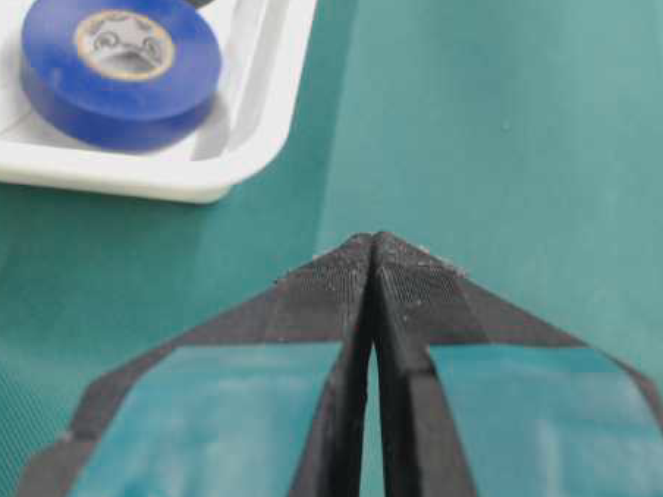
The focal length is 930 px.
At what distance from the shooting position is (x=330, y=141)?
26.3 centimetres

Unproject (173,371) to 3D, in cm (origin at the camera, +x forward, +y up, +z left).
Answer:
(8.5, -1.1, 1.4)

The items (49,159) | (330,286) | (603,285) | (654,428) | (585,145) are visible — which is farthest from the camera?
(585,145)

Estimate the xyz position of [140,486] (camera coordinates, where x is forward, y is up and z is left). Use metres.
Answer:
(0.071, -0.018, 0.014)

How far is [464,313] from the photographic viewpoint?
10.2 centimetres

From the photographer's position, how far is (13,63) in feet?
0.773

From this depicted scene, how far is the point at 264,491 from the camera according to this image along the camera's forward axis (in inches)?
2.80

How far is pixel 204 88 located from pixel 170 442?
6.75 inches

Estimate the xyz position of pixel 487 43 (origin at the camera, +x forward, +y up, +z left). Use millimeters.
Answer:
(294, 65, -50)

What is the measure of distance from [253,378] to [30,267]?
16.2cm

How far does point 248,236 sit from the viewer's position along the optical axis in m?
0.241

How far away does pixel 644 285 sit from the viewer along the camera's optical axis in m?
0.240

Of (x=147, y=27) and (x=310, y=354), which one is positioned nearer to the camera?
(x=310, y=354)

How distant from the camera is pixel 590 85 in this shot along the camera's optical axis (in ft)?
0.936

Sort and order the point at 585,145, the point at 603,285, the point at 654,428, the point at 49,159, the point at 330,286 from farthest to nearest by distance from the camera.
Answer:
the point at 585,145 → the point at 603,285 → the point at 49,159 → the point at 330,286 → the point at 654,428

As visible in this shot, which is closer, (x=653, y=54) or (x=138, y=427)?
(x=138, y=427)

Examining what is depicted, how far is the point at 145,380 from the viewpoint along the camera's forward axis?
0.084 meters

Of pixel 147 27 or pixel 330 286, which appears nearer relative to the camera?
pixel 330 286

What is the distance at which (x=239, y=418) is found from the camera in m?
0.078

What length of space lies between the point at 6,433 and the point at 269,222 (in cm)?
8.2

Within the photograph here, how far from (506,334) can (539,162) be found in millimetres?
177

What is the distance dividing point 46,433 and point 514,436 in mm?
153
